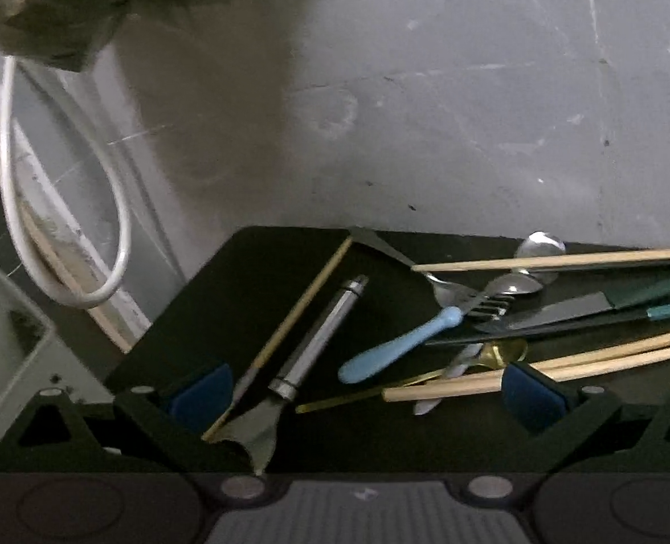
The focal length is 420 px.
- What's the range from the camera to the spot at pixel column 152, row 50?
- It's 35.3 cm away.
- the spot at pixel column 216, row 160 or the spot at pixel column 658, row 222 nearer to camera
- The spot at pixel column 658, row 222 is closer.
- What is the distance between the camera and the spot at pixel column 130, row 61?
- Estimated at 37.9 cm.
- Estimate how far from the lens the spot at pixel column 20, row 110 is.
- Around 42.3 cm.
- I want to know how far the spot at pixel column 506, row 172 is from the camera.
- Maybe 27.9 cm.
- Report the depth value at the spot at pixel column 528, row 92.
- 23.1 cm, roughly.
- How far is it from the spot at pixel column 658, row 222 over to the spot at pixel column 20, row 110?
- 70.7 cm or so.
